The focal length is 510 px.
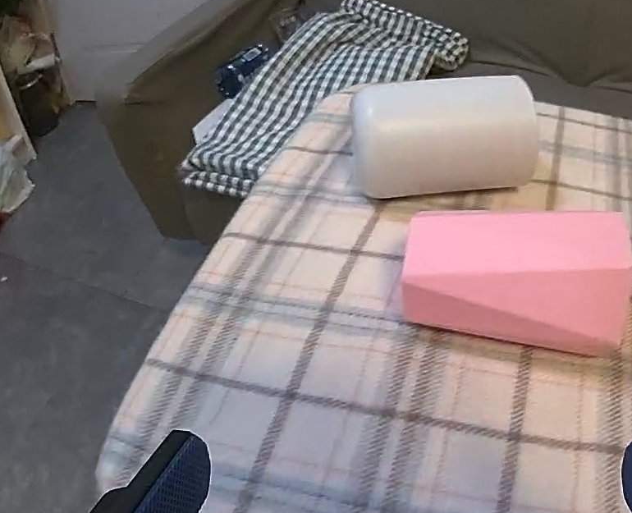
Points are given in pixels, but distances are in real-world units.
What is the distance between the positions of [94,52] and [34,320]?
101.8cm

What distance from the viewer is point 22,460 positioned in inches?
30.02

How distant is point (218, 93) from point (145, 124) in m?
0.176

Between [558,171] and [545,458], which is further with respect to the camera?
[558,171]

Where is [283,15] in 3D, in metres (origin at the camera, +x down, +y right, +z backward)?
(-0.491, -0.084, -0.953)

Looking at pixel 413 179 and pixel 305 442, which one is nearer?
pixel 305 442

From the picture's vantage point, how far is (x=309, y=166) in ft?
1.102

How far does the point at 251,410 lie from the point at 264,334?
41mm

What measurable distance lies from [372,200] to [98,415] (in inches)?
28.79

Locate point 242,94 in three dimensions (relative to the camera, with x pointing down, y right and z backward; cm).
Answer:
(-25.3, -12.2, -76.4)

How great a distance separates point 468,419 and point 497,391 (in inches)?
0.76

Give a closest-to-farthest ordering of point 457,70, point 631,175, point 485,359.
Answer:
point 485,359, point 631,175, point 457,70

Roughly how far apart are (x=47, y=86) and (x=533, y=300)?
194.7cm

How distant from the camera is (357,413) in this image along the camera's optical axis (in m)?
0.206

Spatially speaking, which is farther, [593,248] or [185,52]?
[185,52]

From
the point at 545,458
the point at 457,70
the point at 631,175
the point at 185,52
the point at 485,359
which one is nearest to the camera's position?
the point at 545,458

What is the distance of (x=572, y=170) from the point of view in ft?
1.010

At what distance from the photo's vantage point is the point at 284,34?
0.935 meters

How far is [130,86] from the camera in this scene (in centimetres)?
68.9

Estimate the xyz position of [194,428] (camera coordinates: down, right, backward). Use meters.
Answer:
(0.074, -0.056, -0.210)

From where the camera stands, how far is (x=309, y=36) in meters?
0.802

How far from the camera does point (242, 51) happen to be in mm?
869

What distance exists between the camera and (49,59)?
1596mm
